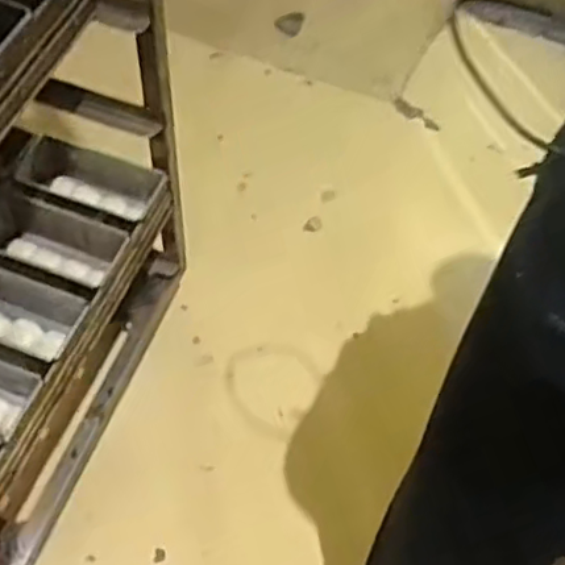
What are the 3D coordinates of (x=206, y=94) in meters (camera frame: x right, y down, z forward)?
(-0.169, -0.414, 1.778)

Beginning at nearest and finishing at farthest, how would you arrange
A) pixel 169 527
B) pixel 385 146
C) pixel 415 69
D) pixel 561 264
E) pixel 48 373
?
pixel 561 264, pixel 48 373, pixel 169 527, pixel 385 146, pixel 415 69

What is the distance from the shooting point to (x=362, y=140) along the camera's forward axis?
1.776 m

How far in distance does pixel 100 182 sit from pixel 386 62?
3.386 feet

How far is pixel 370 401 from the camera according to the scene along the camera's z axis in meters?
1.457

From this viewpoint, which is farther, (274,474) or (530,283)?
(274,474)

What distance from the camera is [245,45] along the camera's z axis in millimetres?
2056

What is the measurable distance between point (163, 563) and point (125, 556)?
6.6 centimetres

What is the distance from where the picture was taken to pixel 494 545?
767mm

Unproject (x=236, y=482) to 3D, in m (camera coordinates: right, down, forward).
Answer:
(-0.082, 0.355, 1.392)

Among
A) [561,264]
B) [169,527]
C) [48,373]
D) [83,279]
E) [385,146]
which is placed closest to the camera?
[561,264]

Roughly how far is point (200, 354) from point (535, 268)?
1.013 m

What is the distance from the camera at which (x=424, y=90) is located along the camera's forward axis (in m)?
2.008

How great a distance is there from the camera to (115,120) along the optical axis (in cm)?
113.8

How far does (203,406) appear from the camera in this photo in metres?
1.457

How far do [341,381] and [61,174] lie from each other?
0.623 metres

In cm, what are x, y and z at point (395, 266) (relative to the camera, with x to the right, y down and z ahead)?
(23.8, -3.3, 168.4)

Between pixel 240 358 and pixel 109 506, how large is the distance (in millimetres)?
364

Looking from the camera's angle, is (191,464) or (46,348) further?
(191,464)

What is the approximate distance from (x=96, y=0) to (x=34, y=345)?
461 millimetres

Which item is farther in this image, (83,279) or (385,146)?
(385,146)

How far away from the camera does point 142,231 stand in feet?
3.858

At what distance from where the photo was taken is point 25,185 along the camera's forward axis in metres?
1.172
